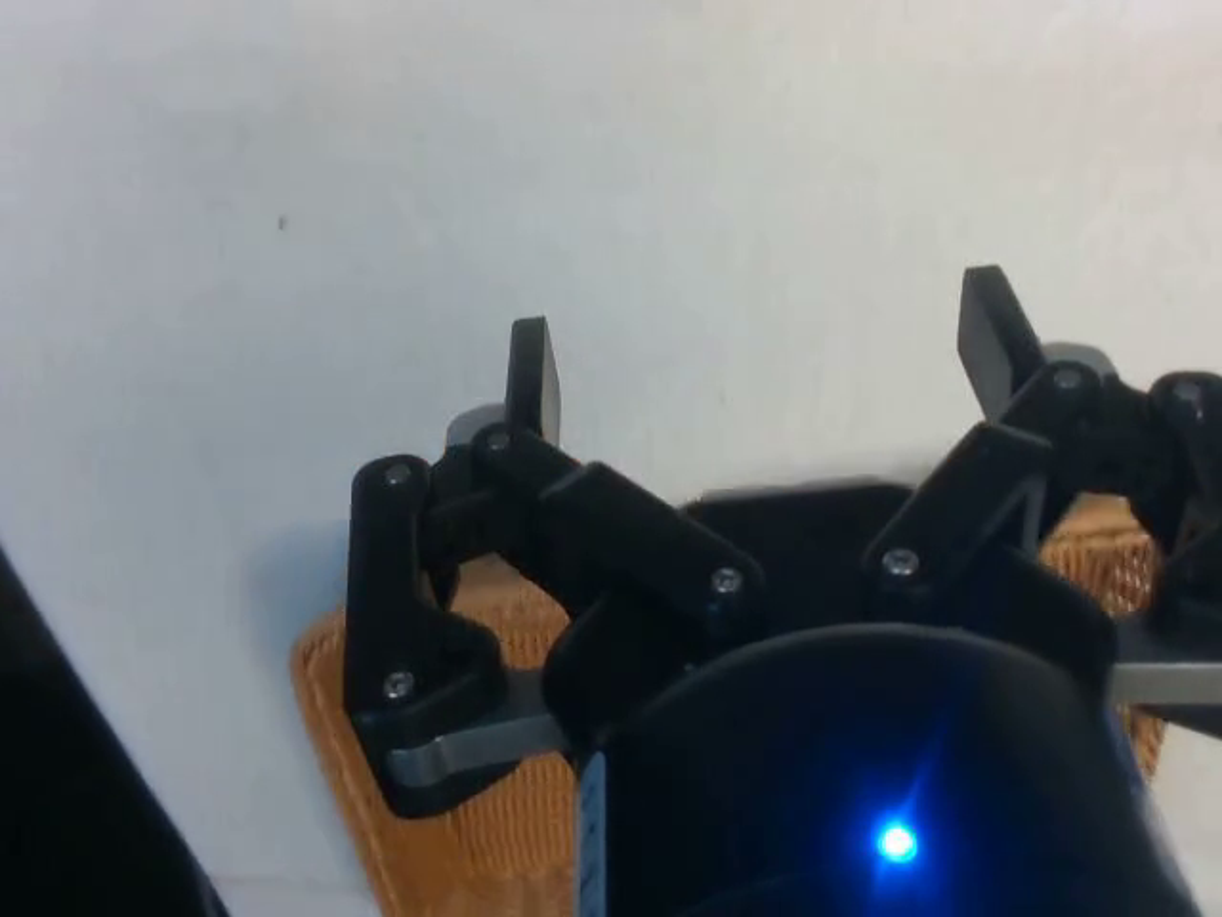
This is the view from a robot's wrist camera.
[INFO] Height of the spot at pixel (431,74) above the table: 0 mm
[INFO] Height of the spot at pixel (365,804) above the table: 59 mm
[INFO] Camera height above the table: 404 mm
